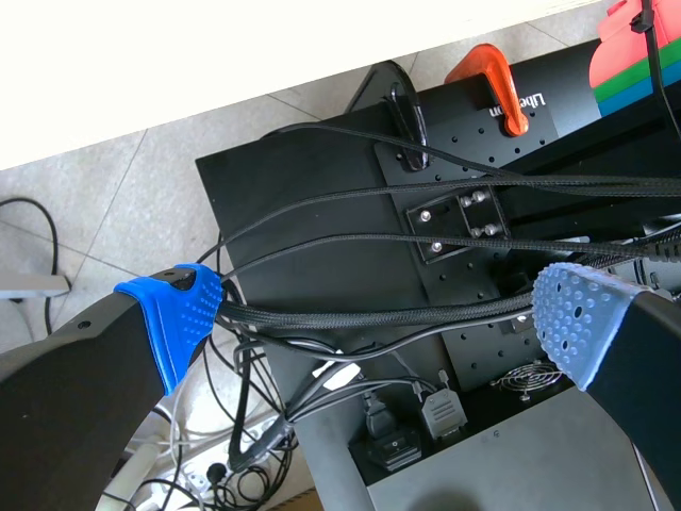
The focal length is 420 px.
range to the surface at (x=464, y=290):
409 millimeters.
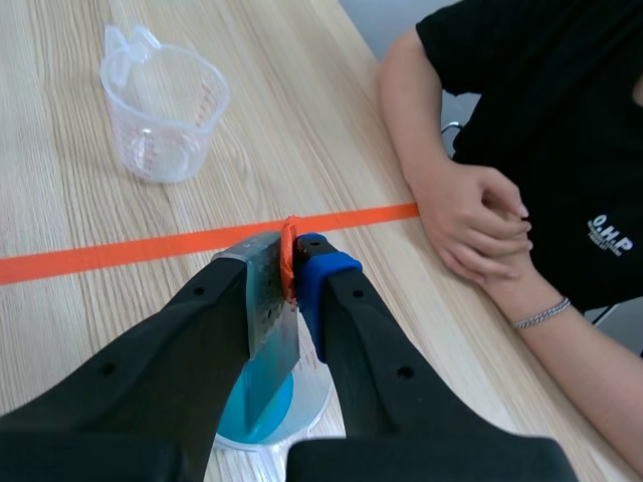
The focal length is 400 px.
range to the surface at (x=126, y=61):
316 millimeters.
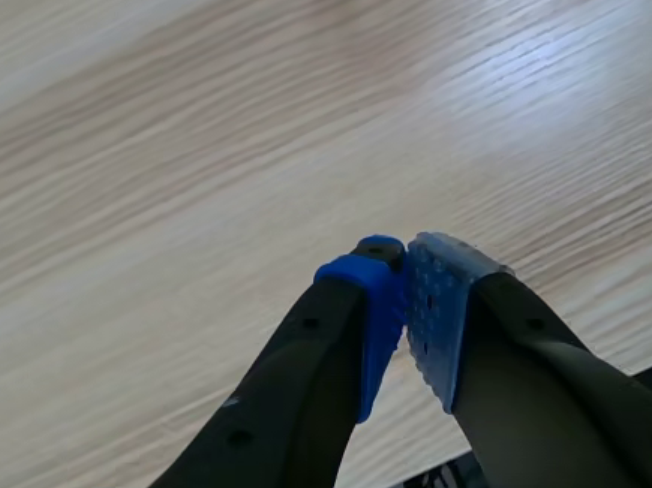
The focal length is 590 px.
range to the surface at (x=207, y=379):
217 millimeters.
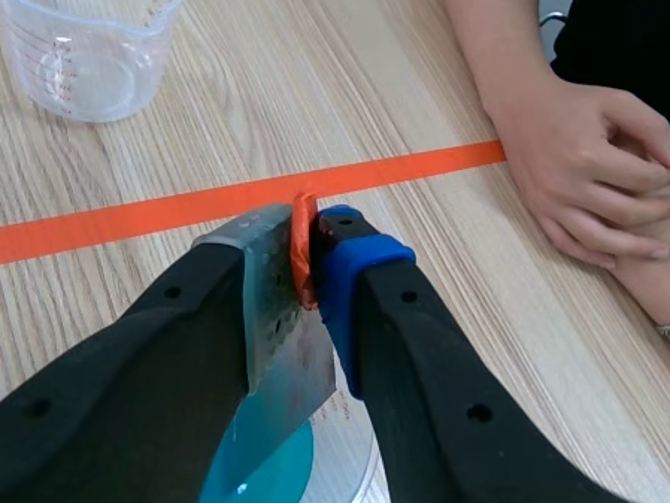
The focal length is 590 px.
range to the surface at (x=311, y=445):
254 millimeters.
